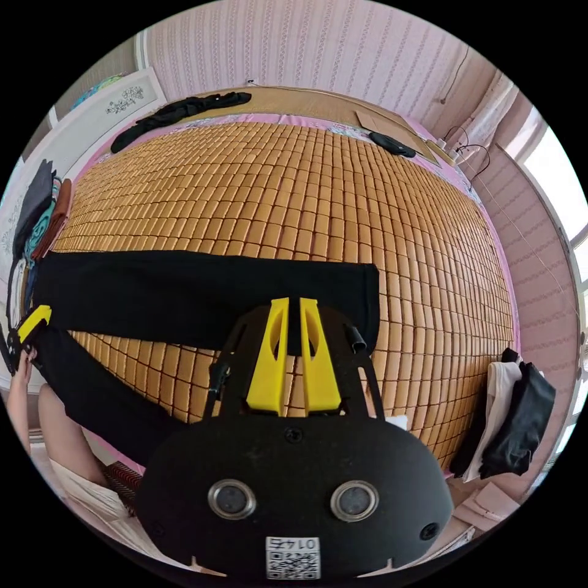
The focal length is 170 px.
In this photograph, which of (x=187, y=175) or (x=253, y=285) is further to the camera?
(x=187, y=175)

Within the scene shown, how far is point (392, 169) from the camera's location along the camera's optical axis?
30.4 centimetres

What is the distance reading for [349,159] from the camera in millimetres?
293

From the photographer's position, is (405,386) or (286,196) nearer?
(405,386)

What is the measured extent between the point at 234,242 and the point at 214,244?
3.0cm

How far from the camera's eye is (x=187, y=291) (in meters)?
0.181

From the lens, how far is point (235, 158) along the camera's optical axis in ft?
0.863

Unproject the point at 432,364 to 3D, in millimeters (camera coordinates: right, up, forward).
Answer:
(193, -90, 186)

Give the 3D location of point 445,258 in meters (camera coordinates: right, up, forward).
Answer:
(0.279, 0.078, 0.239)

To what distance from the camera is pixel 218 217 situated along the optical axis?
0.220 meters

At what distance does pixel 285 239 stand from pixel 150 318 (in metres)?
0.202

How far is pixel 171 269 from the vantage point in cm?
18.5

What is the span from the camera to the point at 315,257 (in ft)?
0.704

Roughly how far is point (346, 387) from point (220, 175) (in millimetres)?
358

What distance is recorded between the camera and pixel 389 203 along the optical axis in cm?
26.0

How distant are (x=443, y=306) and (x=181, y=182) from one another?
1.680 feet

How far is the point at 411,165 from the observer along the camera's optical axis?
332mm

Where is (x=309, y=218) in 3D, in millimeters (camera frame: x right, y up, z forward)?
(21, 118, 231)

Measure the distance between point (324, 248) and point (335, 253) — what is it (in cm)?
1.6

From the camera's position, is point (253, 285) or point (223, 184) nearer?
point (253, 285)

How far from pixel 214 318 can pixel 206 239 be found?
4.49 inches
